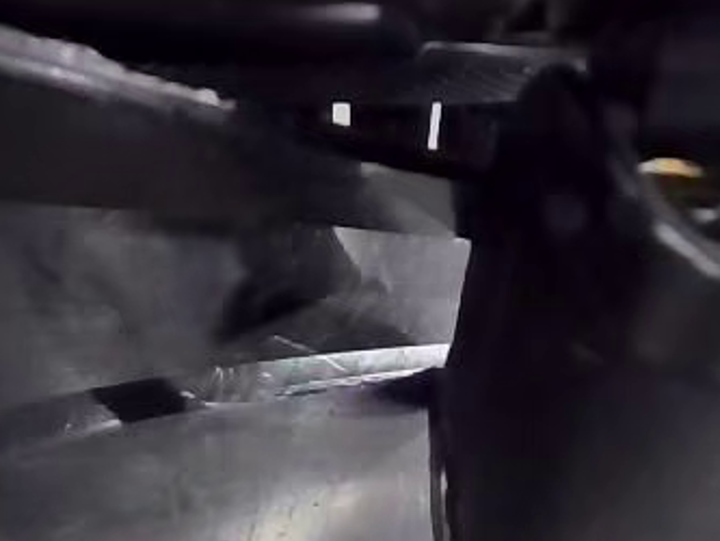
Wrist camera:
Q: What's the distance from my viewpoint to point (615, 267)? (in mm)
A: 59 millimeters
Q: The housing at (33, 533) from point (107, 304), distance? (in mm)
A: 38 millimeters
Q: How far apart, point to point, are point (615, 267) and point (638, 202)? (in mm)
A: 6 millimeters
